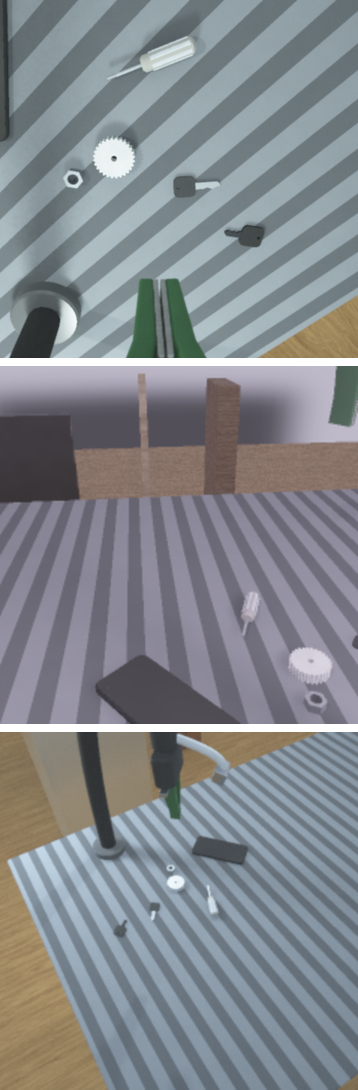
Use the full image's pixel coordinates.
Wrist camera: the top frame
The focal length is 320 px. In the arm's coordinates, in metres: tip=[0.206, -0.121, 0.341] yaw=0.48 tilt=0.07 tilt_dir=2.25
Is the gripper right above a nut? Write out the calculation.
Nut: at (71, 182)
Going straight down, the gripper lands at: (146, 137)
Gap right in the image ≈ -0.085 m
Gap up in the image ≈ -0.051 m
Image right, in the arm's axes = (cos(yaw), sin(yaw)) = (cos(0.48), sin(0.48)) = (0.887, 0.462)
Image up, in the arm's axes = (-sin(yaw), cos(yaw)) = (-0.462, 0.887)
Move = gap right × image right + gap up × image up = -0.085 × (0.887, 0.462) + (-0.051) × (-0.462, 0.887) = (-0.052, -0.085) m
New position = tip + move = (0.206, -0.121) + (-0.052, -0.085) = (0.154, -0.206) m
Length of the move = √((-0.052)² + (-0.085)²) = 0.100 m
Lined up (within 0.02 m)? 0.100 ≥ 0.02, so no
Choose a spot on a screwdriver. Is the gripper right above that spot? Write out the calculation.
Screwdriver: at (163, 55)
Going straight down, the gripper lands at: (146, 137)
Gap right in the image ≈ 0.015 m
Gap up in the image ≈ 0.083 m
Image right, in the arm's axes = (cos(yaw), sin(yaw)) = (cos(0.48), sin(0.48)) = (0.887, 0.462)
Image up, in the arm's axes = (-sin(yaw), cos(yaw)) = (-0.462, 0.887)
Move = gap right × image right + gap up × image up = 0.015 × (0.887, 0.462) + 0.083 × (-0.462, 0.887) = (-0.025, 0.081) m
New position = tip + move = (0.206, -0.121) + (-0.025, 0.081) = (0.181, -0.040) m
Length of the move = √((-0.025)² + 0.081²) = 0.085 m
Lined up (within 0.02 m)? 0.085 ≥ 0.02, so no
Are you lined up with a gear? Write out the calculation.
Gear: at (114, 149)
Going straight down, the gripper lands at: (146, 137)
Gap right in the image ≈ -0.035 m
Gap up in the image ≈ -0.011 m
Image right, in the arm's axes = (cos(yaw), sin(yaw)) = (cos(0.48), sin(0.48)) = (0.887, 0.462)
Image up, in the arm's axes = (-sin(yaw), cos(yaw)) = (-0.462, 0.887)
Move = gap right × image right + gap up × image up = -0.035 × (0.887, 0.462) + (-0.011) × (-0.462, 0.887) = (-0.026, -0.026) m
New position = tip + move = (0.206, -0.121) + (-0.026, -0.026) = (0.180, -0.147) m
Length of the move = √((-0.026)² + (-0.026)²) = 0.037 m
Lined up (within 0.02 m)? 0.037 ≥ 0.02, so no
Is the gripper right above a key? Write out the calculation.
Key: at (190, 186)
Going straight down, the gripper lands at: (146, 137)
Gap right in the image ≈ 0.051 m
Gap up in the image ≈ -0.056 m
Image right, in the arm's axes = (cos(yaw), sin(yaw)) = (cos(0.48), sin(0.48)) = (0.887, 0.462)
Image up, in the arm's axes = (-sin(yaw), cos(yaw)) = (-0.462, 0.887)
Move = gap right × image right + gap up × image up = 0.051 × (0.887, 0.462) + (-0.056) × (-0.462, 0.887) = (0.071, -0.026) m
New position = tip + move = (0.206, -0.121) + (0.071, -0.026) = (0.277, -0.147) m
Length of the move = √(0.071² + (-0.026)²) = 0.076 m
Lined up (within 0.02 m)? 0.076 ≥ 0.02, so no
